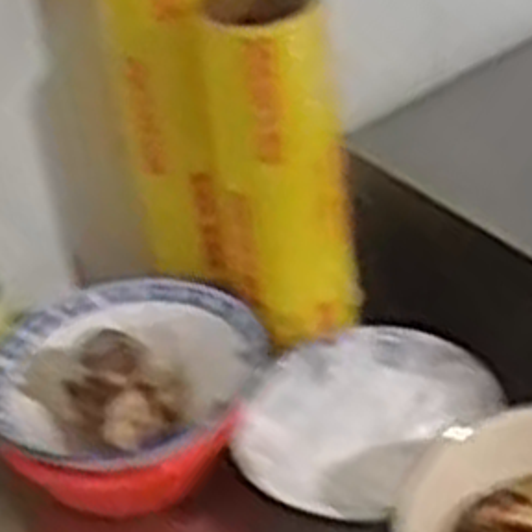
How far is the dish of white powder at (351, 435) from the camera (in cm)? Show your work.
Edges: (268, 496), (439, 336)
Real size: about 16.4 cm
Size in the image = sqrt((439 - 268)^2 + (496 - 336)^2) = 234 px
Focal length: about 1440 px
Depth = focal length * real size / size in the image = 1440 * 16.4 / 234 = 100.9 cm
